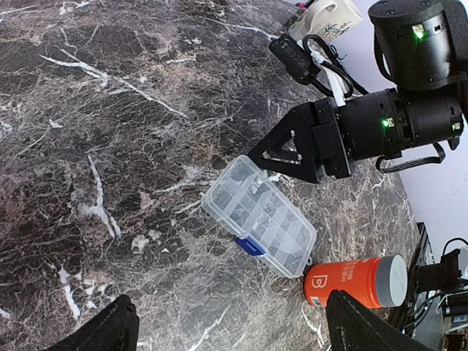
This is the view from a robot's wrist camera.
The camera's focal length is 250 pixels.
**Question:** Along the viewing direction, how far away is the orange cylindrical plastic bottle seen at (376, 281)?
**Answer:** It's 187mm away.

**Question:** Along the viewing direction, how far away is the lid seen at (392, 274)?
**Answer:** It's 181mm away.

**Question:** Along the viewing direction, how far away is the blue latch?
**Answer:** It's 231mm away.

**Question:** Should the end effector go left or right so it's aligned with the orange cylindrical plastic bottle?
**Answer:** Pretty sure it's right.

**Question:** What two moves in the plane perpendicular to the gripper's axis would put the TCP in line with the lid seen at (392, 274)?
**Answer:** It's 146mm to the right and 67mm down in the gripper's frame.

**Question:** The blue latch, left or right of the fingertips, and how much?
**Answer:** Something like 16mm to the right.

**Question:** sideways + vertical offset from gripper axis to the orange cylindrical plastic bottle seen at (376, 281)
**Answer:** Shift 132mm to the right and 77mm down.

